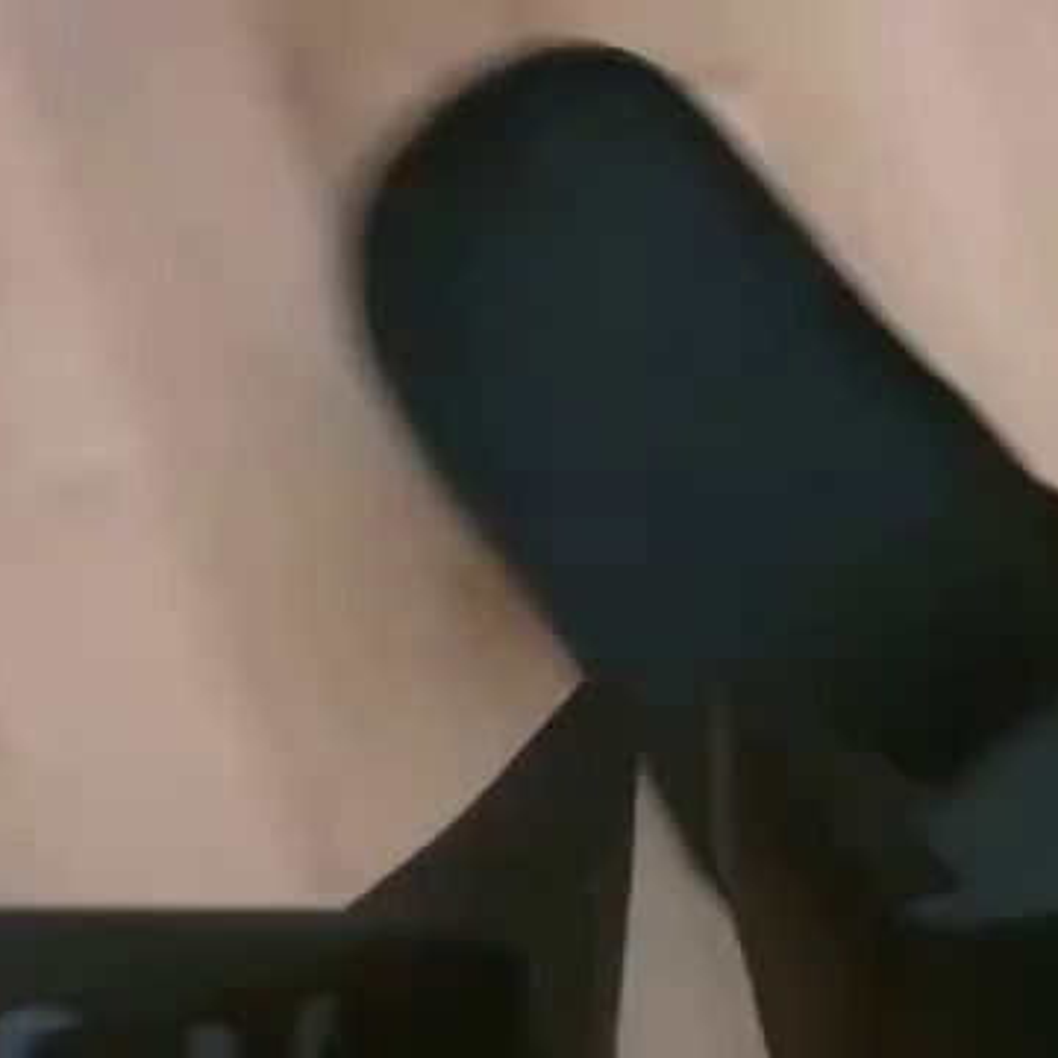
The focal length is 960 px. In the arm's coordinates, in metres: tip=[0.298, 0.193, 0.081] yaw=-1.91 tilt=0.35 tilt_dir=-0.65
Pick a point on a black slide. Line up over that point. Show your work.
Black slide: at (747, 474)
Where the gripper would land: (614, 626)
Error right in the image ≈ 0.026 m
Error up in the image ≈ 0.028 m
Image right, in the arm's axes = (cos(yaw), sin(yaw)) = (cos(-1.91), sin(-1.91)) = (-0.333, -0.943)
Image up, in the arm's axes = (-sin(yaw), cos(yaw)) = (0.943, -0.333)
Move = error right × image right + error up × image up = 0.026 × (-0.333, -0.943) + 0.028 × (0.943, -0.333) = (0.018, -0.034) m
New position = tip + move = (0.298, 0.193) + (0.018, -0.034) = (0.316, 0.159) m
Length of the move = √(0.018² + (-0.034)²) = 0.038 m
Lined up before the move (within 0.02 m)? 0.038 ≥ 0.02, so no
